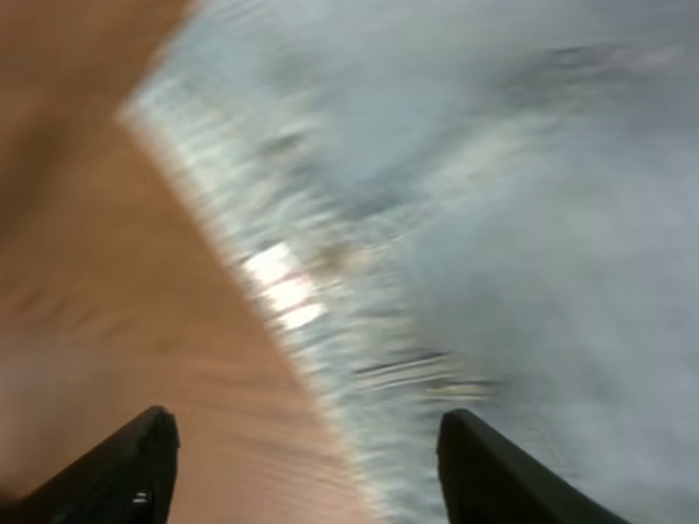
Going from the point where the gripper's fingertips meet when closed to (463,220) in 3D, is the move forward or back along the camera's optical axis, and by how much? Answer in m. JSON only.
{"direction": "forward", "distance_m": 0.166}

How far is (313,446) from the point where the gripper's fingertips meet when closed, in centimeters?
22.0

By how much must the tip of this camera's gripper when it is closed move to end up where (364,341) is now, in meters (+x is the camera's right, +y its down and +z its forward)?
(0.017, 0.012, 0.188)

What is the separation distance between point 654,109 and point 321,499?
0.924 feet

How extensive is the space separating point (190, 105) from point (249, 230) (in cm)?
9.5

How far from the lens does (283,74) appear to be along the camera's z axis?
0.285 meters

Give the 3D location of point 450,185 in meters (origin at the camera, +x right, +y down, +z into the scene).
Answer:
(0.054, -0.041, 0.261)

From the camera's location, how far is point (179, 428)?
32.8cm

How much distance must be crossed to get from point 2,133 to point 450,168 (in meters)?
0.361

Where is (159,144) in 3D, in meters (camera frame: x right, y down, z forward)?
(-0.132, -0.081, 0.316)

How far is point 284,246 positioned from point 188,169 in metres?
0.088

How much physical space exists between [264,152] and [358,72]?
7.4 centimetres

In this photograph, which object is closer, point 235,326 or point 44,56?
point 235,326

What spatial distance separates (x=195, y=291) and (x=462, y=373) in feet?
0.587

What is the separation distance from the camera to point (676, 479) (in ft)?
0.789

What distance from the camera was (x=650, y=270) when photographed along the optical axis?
0.237 meters

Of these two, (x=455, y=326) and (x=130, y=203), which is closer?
(x=455, y=326)

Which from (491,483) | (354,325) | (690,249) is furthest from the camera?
(354,325)

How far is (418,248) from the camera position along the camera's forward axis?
26.9 cm

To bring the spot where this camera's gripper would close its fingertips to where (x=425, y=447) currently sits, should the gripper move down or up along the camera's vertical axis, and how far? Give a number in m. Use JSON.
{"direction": "down", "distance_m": 0.072}

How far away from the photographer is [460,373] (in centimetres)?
26.7

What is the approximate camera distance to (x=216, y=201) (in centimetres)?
30.6

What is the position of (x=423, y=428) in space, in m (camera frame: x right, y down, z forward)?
(0.041, 0.096, 0.276)

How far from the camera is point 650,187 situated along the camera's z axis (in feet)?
0.768

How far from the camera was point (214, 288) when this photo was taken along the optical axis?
311 mm

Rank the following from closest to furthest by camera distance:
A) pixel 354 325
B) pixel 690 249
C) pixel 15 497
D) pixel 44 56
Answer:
1. pixel 690 249
2. pixel 354 325
3. pixel 44 56
4. pixel 15 497

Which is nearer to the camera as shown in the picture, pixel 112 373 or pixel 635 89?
pixel 635 89
